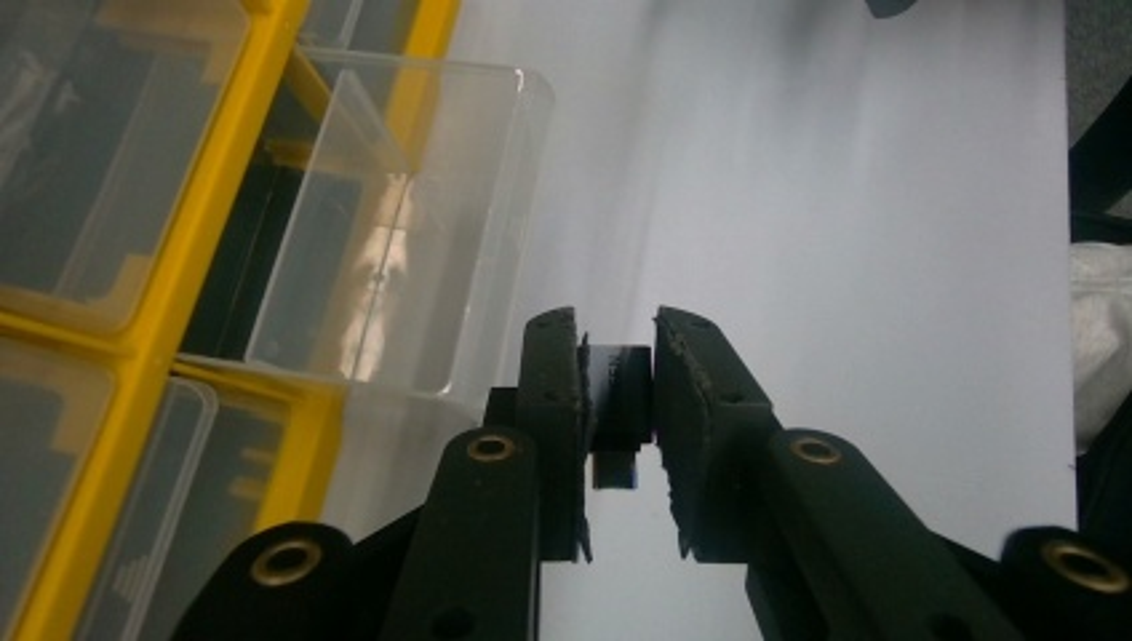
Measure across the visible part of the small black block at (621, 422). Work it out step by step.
Real size: about 2.3 cm
Edges: (616, 346), (626, 487)
Size in the image = sqrt((626 - 616)^2 + (487 - 346)^2) = 141 px
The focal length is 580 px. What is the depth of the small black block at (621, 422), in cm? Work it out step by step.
Depth = focal length * real size / size in the image = 580 * 2.3 / 141 = 9.5 cm
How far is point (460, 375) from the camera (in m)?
0.173
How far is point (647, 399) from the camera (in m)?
0.096
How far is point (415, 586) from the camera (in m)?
0.051
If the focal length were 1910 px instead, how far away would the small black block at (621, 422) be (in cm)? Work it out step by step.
Depth = focal length * real size / size in the image = 1910 * 2.3 / 141 = 31.2 cm
